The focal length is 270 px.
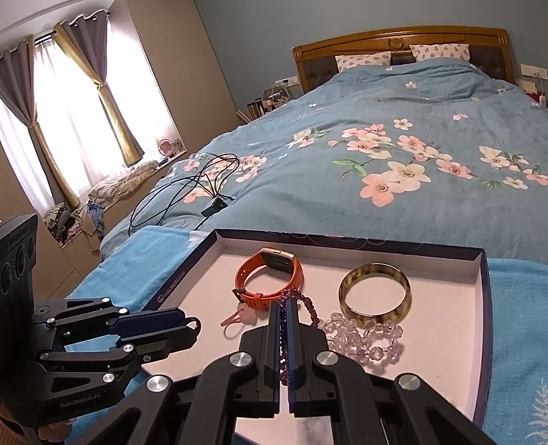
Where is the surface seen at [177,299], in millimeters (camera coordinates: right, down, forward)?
(-110, 85, 276)

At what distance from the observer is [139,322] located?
16.8 centimetres

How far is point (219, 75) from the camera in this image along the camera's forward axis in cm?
254.6

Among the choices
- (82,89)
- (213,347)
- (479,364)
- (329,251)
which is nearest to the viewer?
(479,364)

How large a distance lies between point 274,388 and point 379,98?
1230mm

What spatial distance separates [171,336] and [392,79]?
1760 millimetres

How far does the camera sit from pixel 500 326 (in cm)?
13.3

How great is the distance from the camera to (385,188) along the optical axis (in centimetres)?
43.3

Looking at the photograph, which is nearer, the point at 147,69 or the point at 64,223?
the point at 64,223

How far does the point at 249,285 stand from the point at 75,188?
2.423 meters

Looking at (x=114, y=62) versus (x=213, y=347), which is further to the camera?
(x=114, y=62)

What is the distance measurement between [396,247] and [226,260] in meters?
0.198

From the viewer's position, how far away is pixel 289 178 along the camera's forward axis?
0.551m

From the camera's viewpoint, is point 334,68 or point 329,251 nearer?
point 329,251

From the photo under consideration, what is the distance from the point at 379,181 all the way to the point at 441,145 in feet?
1.050

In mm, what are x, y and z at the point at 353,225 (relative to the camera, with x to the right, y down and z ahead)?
(128, 5, 413)

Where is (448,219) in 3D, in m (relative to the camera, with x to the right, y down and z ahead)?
(0.265, -0.009, 0.338)

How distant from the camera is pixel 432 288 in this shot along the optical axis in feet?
0.624

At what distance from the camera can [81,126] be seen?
1832 mm

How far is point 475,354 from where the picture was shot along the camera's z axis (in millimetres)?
126

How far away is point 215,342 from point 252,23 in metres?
2.739

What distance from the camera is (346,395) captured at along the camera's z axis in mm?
58

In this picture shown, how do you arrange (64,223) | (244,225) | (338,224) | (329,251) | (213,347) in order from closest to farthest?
(213,347) → (329,251) → (338,224) → (244,225) → (64,223)
